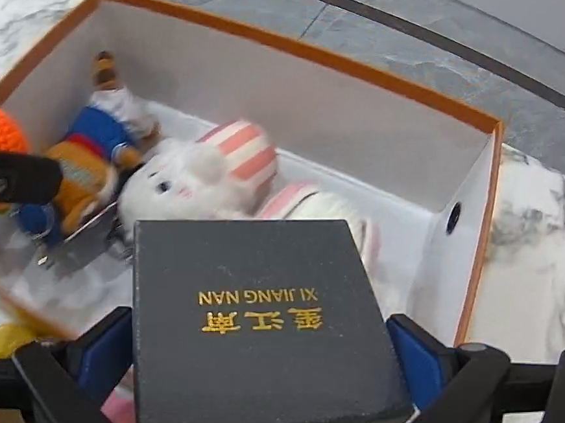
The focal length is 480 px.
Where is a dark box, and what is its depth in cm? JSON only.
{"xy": [262, 335], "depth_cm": 11.4}
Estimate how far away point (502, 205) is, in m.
0.373
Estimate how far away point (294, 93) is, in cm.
33.7
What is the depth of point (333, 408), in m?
0.103
